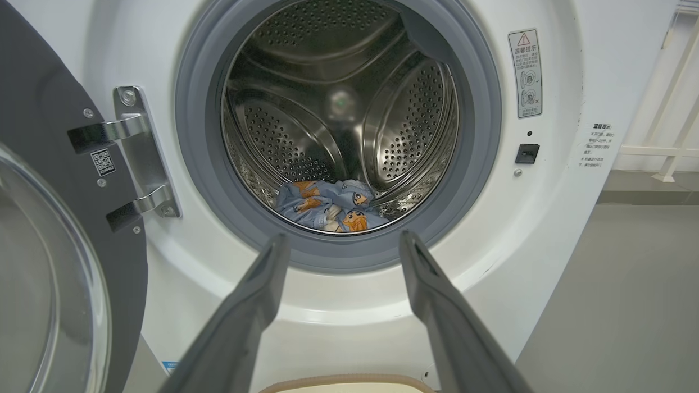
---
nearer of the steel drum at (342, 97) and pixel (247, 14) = pixel (247, 14)
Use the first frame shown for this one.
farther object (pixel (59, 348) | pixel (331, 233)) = pixel (331, 233)
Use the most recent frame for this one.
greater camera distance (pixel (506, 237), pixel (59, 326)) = pixel (506, 237)
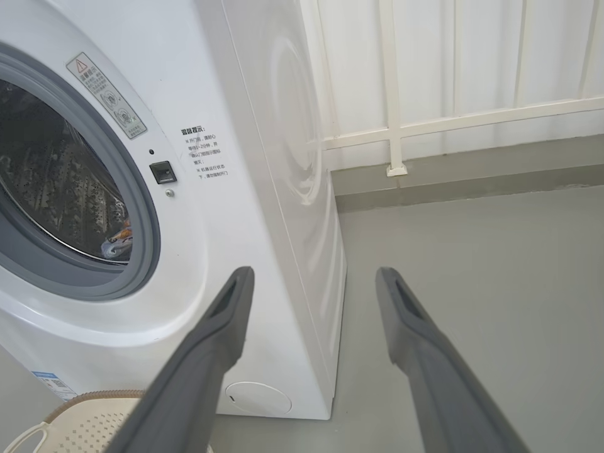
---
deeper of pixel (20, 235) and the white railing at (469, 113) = white railing at (469, 113)
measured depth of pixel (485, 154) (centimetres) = 109.8
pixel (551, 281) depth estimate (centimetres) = 64.1
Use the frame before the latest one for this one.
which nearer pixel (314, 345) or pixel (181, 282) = pixel (181, 282)
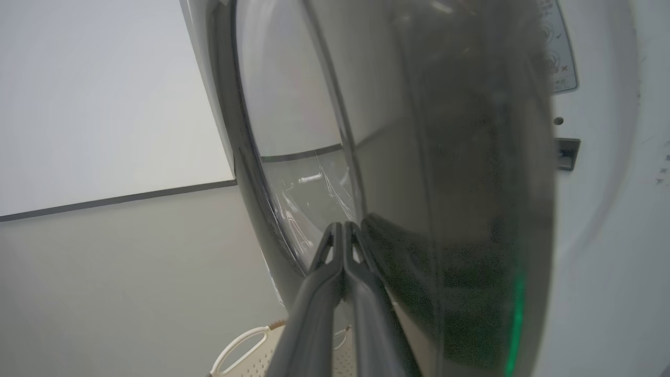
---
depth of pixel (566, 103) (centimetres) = 15.0
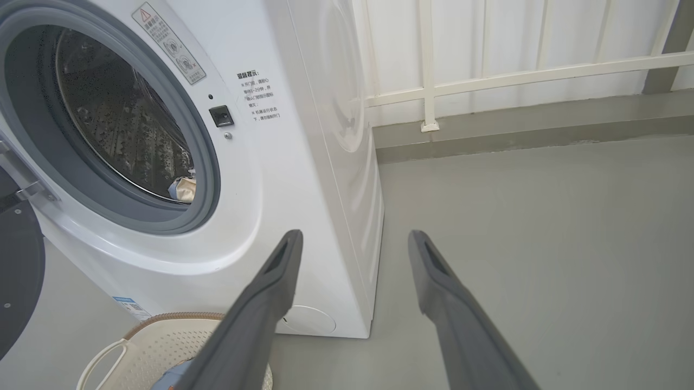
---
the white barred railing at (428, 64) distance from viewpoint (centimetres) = 92.0
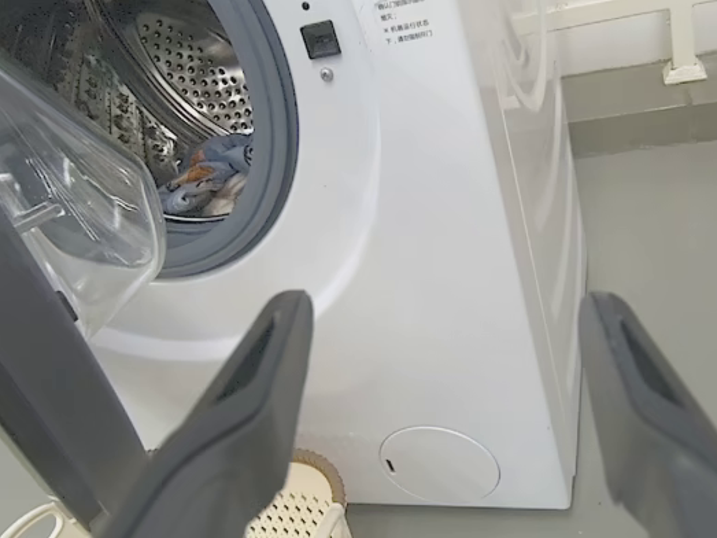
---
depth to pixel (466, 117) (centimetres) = 39.5
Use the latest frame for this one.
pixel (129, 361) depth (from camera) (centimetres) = 63.3
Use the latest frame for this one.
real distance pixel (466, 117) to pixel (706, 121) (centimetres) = 86.4
